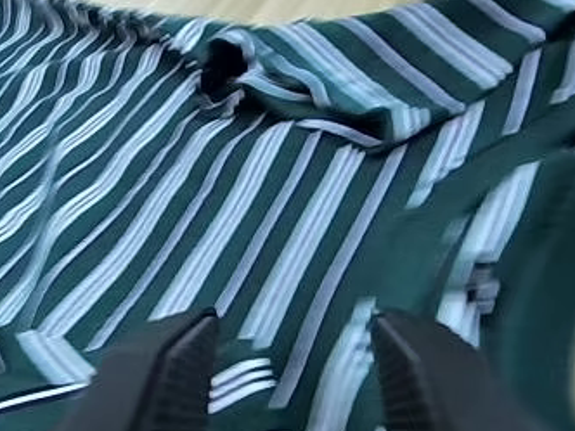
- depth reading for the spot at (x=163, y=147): 25 cm
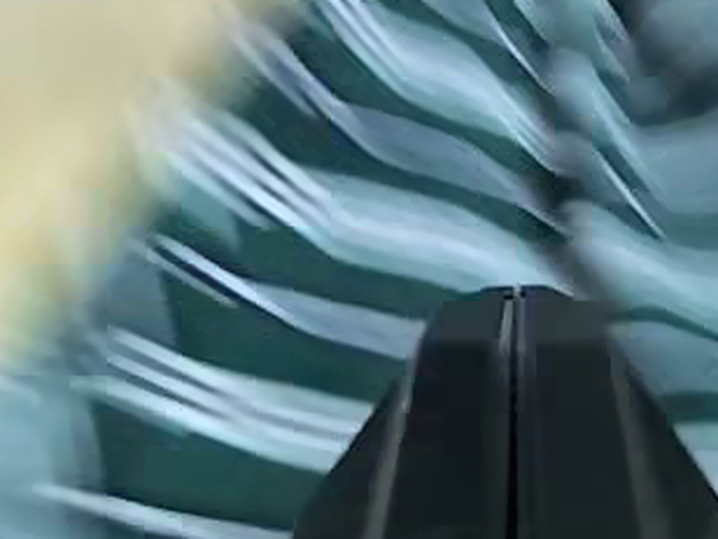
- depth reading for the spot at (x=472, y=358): 7 cm
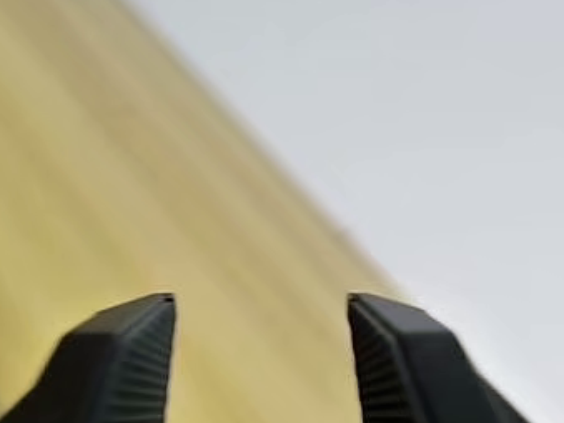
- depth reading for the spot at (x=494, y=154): 66 cm
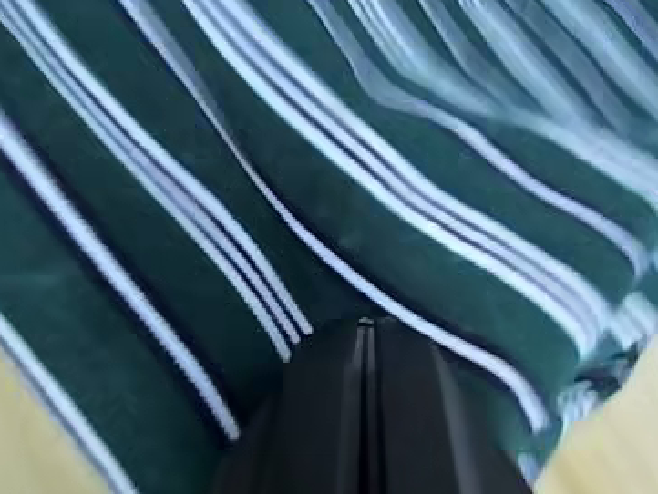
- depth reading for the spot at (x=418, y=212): 12 cm
